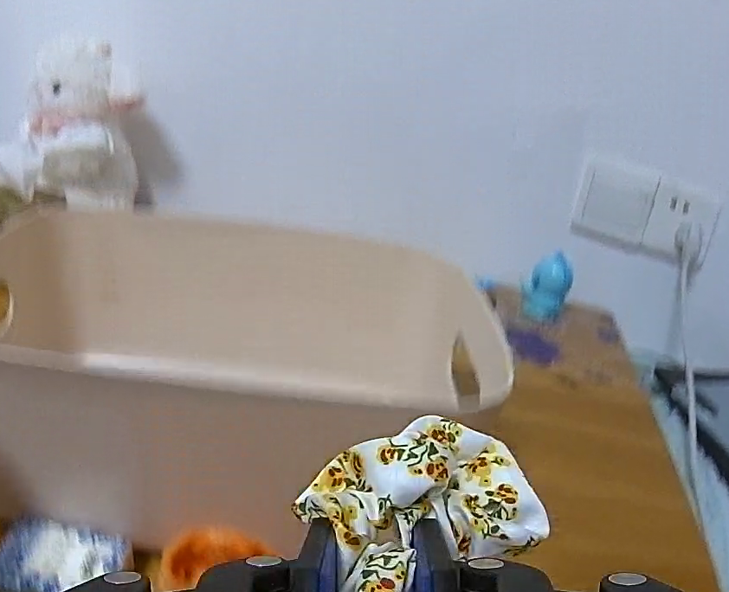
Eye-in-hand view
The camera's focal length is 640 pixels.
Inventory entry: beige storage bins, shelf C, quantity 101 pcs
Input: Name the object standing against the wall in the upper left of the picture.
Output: It is a white stuffed animal with pink around its neck.
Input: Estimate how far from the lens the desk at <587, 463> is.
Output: 45.0 centimetres
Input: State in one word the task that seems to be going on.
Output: Tidying
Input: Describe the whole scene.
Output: A gripper holds a piece of white fabric with a yellow floral print in front of a large beige plastic bin on a wooden surface. A white plush toy and a small blue figurine are near the pale wall behind, and a white plug is in the wall socket on the right. A fuzzy orange item and a blue-and-white item sit in front of the bin.
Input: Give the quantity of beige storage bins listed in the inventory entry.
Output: 101 pcs
